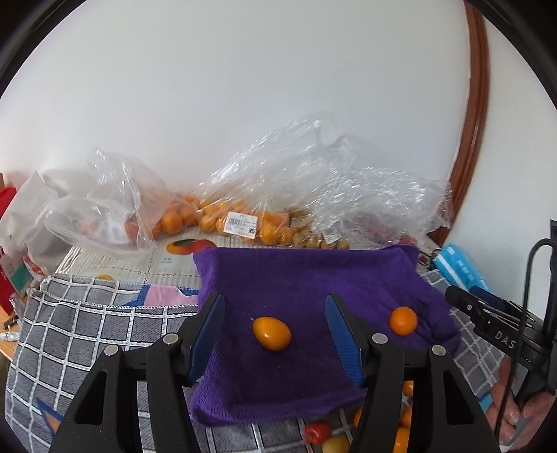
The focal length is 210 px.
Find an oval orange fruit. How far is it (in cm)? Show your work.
Location: (272, 333)
Edges: (252, 327), (291, 340)
Size in the image = √((291 - 252)² + (340 - 327)²) = 41 px
Physical size ≈ 4.0 cm
Depth = focal length · physical size / size in the image = 210 · 4.0 / 41 = 20.5 cm
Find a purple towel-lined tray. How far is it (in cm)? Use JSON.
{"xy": [313, 279], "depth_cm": 30.1}
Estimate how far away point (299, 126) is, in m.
0.29
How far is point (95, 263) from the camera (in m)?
0.24
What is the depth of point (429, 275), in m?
0.35
